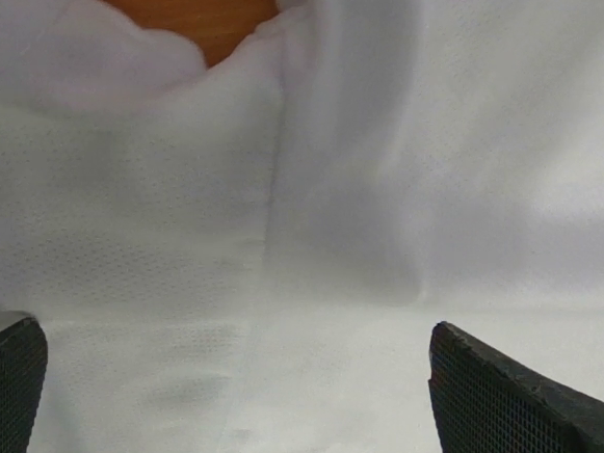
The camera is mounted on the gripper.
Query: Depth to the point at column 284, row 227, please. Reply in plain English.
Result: Around 14.8 cm.
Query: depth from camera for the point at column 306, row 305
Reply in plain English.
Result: Roughly 17.3 cm from the viewpoint.
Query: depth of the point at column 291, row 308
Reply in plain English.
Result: Estimated at 17.1 cm.
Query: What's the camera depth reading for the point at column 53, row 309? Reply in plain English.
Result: It's 14.4 cm away.
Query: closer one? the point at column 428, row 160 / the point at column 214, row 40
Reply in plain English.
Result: Closer: the point at column 214, row 40
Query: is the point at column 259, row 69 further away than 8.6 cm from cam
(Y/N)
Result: Y
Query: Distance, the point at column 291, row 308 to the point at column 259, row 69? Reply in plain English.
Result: Estimated: 7.0 cm.
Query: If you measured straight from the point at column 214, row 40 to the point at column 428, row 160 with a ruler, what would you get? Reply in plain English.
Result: It's about 5.6 cm.
